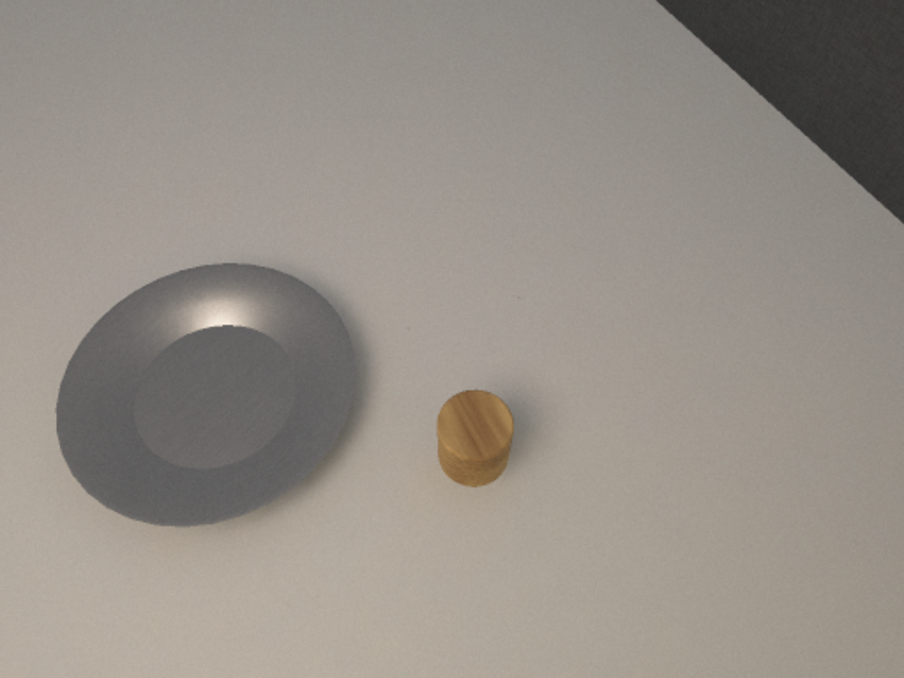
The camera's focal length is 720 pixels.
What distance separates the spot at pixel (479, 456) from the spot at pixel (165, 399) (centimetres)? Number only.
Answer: 17.5
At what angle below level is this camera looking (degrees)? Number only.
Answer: 59
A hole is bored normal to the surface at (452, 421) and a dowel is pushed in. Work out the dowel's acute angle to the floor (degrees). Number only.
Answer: 90
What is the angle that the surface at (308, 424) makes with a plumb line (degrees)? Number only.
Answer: 67
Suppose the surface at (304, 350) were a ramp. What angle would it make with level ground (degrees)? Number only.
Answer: 26
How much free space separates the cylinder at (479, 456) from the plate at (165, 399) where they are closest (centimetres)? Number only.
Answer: 4.7
